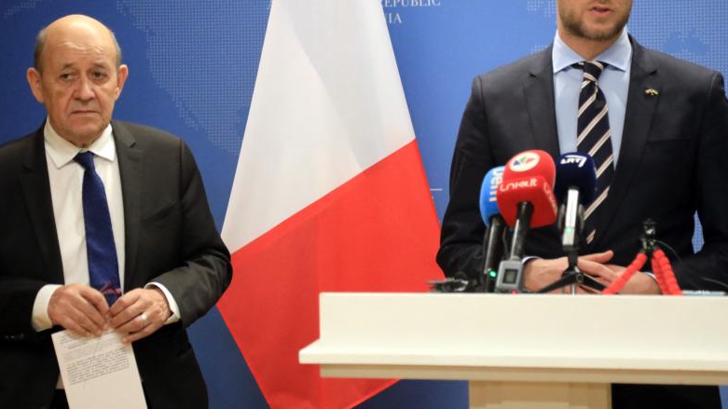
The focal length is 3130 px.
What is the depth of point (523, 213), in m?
4.78
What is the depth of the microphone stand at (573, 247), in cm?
476.6
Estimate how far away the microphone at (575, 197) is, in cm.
491.5
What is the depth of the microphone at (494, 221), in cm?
481.3
